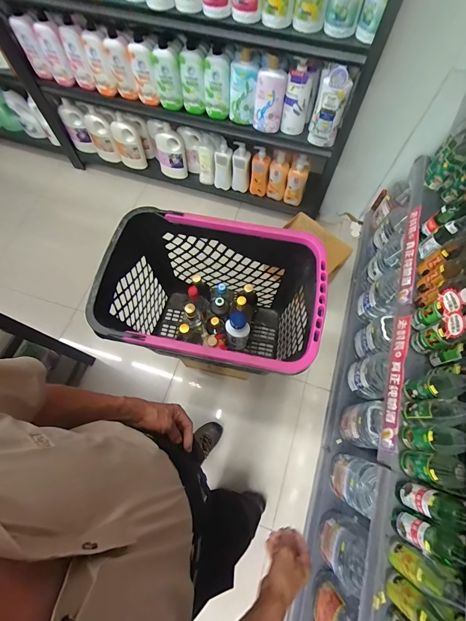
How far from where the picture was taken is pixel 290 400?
1.312 metres

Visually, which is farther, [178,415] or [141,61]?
[141,61]

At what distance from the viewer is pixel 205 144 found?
4.852ft

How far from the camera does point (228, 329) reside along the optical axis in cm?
94.8

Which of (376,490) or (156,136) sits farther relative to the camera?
(156,136)

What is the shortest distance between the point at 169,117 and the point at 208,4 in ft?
1.697

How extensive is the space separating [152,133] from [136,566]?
1.732 meters

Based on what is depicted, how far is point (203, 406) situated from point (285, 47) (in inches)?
56.65

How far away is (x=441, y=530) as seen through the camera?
1.951 feet

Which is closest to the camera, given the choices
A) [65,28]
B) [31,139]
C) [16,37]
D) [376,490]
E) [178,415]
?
[178,415]

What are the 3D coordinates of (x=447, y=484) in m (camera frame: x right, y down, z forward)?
(0.475, 0.384, 0.642)

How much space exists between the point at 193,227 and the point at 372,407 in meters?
0.812

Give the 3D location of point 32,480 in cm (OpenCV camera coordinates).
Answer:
(-15.5, 13.2, 22.5)

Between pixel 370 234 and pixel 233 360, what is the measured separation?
1.137m

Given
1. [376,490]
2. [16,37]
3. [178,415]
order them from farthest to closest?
[16,37], [376,490], [178,415]

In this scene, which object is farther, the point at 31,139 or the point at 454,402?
the point at 31,139

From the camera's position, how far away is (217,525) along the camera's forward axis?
661mm

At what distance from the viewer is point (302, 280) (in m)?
0.876

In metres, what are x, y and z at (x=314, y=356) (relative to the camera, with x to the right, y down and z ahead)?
(0.185, 0.104, 0.661)

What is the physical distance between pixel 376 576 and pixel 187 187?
1.797 m

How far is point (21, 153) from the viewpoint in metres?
1.862

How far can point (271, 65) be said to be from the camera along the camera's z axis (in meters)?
1.028

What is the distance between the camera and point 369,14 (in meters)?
0.795
